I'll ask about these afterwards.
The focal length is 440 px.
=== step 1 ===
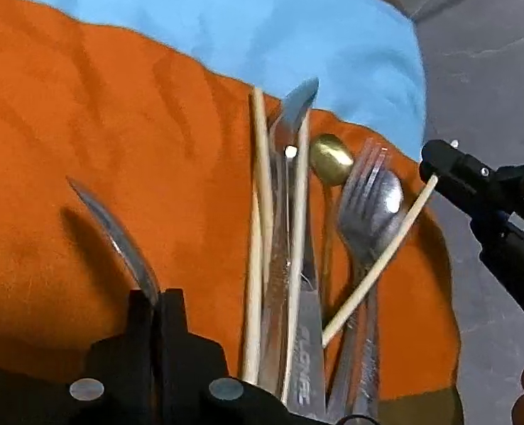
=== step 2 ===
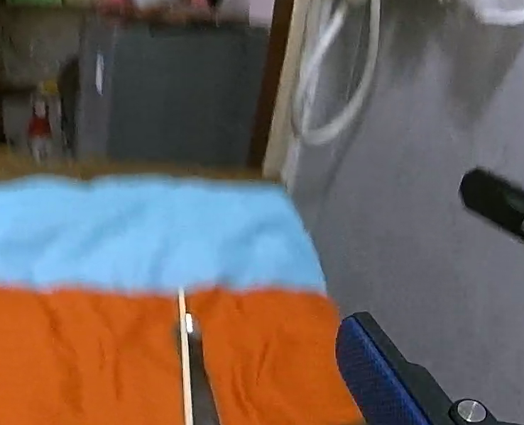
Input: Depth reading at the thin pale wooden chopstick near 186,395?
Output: 25.4 centimeters
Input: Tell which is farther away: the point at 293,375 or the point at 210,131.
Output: The point at 210,131
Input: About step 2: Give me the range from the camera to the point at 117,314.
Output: 30.1 centimeters
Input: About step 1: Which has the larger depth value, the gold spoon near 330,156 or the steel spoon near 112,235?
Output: The gold spoon
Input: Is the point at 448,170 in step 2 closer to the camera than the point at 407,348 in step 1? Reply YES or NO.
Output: NO
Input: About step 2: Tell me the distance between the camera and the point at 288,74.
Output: 93.5 centimeters
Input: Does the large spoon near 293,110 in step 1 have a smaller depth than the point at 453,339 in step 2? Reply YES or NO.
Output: YES
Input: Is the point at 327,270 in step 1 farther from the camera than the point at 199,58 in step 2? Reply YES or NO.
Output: NO
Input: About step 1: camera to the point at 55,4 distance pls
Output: 16.3 centimeters
